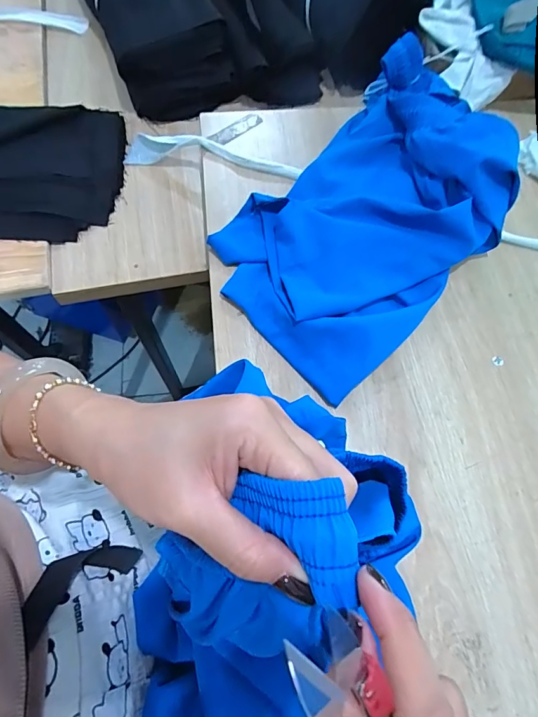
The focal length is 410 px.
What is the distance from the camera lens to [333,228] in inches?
17.91

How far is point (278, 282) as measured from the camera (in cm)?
44.9

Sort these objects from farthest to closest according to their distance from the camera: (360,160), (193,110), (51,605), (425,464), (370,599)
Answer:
(193,110) → (360,160) → (425,464) → (51,605) → (370,599)

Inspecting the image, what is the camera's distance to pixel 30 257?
50.7 centimetres

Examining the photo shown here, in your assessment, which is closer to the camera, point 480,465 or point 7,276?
point 480,465

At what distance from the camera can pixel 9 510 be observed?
0.36 m

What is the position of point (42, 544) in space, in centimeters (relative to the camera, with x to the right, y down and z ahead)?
(-17.5, 14.4, 31.6)

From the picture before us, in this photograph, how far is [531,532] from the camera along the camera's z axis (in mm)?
373

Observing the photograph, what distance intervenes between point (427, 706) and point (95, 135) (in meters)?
0.65

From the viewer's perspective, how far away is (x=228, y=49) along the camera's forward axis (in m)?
0.58

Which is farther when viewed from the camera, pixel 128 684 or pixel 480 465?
pixel 480 465

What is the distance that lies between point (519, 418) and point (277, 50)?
1.932 feet

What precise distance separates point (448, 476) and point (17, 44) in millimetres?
905

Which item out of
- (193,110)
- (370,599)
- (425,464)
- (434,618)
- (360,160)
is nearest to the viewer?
(370,599)

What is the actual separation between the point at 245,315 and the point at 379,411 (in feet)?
0.57

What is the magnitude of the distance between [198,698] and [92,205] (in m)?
0.54

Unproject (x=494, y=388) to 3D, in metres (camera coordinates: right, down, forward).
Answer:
(0.236, 0.031, 0.427)

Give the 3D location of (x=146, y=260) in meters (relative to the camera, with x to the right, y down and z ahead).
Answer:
(-0.158, -0.126, 0.527)

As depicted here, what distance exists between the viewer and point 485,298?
1.532ft

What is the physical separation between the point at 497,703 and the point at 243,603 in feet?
0.94

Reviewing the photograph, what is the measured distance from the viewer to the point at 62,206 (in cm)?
52.2

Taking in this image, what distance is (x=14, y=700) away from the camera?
0.777 feet

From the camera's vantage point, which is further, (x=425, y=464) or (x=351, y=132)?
(x=351, y=132)
